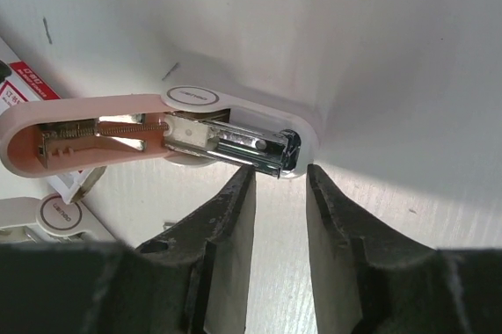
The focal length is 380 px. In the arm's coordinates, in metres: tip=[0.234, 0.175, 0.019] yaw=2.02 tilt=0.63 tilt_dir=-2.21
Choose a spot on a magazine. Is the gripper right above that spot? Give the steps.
Magazine: at (238, 143)
Spot straight below the gripper: (279, 171)
Offset right in the image ≈ -0.016 m
Offset up in the image ≈ 0.010 m
Image right, in the arm's axes = (cos(yaw), sin(yaw)) = (cos(2.02), sin(2.02)) = (-0.434, 0.901)
Image up, in the arm's axes = (-sin(yaw), cos(yaw)) = (-0.901, -0.434)
Move = offset right × image right + offset up × image up = -0.016 × (-0.434, 0.901) + 0.010 × (-0.901, -0.434) = (-0.002, -0.019) m
Goal = tip + move = (0.234, 0.175) + (-0.002, -0.019) = (0.232, 0.156) m
Length of the move = √((-0.002)² + (-0.019)²) = 0.019 m
Lined up (within 0.02 m)? 0.019 < 0.02, so yes
